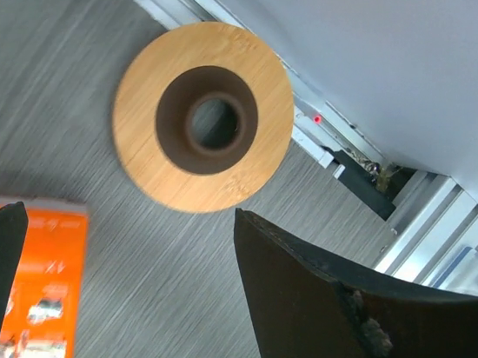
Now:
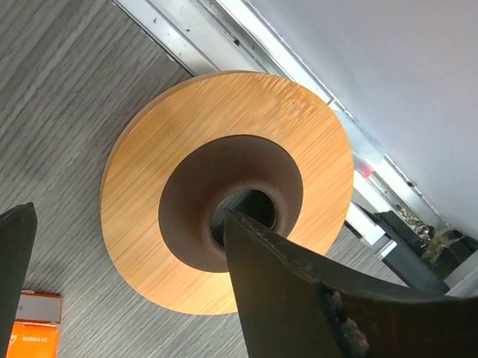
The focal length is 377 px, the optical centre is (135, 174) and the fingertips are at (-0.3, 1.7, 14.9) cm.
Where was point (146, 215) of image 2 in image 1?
[147, 125]
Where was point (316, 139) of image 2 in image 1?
[261, 68]
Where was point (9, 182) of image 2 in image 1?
[46, 111]
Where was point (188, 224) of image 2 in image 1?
[176, 131]
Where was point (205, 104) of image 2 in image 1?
[180, 45]
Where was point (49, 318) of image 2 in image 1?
[80, 211]
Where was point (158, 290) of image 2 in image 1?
[160, 189]
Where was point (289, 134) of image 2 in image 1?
[241, 64]
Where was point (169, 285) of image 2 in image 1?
[168, 185]
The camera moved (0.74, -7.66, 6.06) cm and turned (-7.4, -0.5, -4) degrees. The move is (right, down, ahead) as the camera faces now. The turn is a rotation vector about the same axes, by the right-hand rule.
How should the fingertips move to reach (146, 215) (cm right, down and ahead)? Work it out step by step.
In image 1: (147, 125)
Lens distortion: small
Without the rotation = (147, 125) rotated by (7.4, 0.5, 4) degrees = (156, 75)
Parallax in y = 75 − 215 = -140 px
Pixels from centre = 75 − 174 = -99 px
Depth = (focal length × move down − pixels from centre × move ahead) / parallax = (377 × (-7.66) − (-99) × 6.06) / (-140) = (-2887.82 − (-599.94)) / (-140) = -2287.88 / (-140) = 16.3 cm
Right of the camera = (x − centre x) × depth / focal length = (146 − 135) × 16.3 / 377 = 0.5 cm
Down from the camera = (y − centre y) × depth / focal length = (215 − 174) × 16.3 / 377 = 1.8 cm
Offset = (right, down, depth) − fingertips = (0.5, 1.8, 16.3) − (-0.3, 1.7, 14.9) = (0.8, 0.1, 1.4) cm
Is that point where the fingertips would close? maybe
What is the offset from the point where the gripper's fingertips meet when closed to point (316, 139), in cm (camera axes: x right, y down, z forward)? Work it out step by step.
In image 1: (261, 68)
Lens distortion: small
Without the rotation = (261, 68) rotated by (7.4, 0.5, 4) degrees = (280, 23)
Parallax in y = 23 − 139 = -116 px
Pixels from centre = 23 − 174 = -151 px
Depth = (focal length × move down − pixels from centre × move ahead) / parallax = (377 × (-7.66) − (-151) × 6.06) / (-116) = (-2887.82 − (-915.06)) / (-116) = -1972.76 / (-116) = 17.0 cm
Right of the camera = (x − centre x) × depth / focal length = (316 − 135) × 17.0 / 377 = 8.2 cm
Down from the camera = (y − centre y) × depth / focal length = (139 − 174) × 17.0 / 377 = -1.6 cm
Offset = (right, down, depth) − fingertips = (8.2, -1.6, 17.0) − (-0.3, 1.7, 14.9) = (8.5, -3.3, 2.1) cm
Is that point where the fingertips would close? no
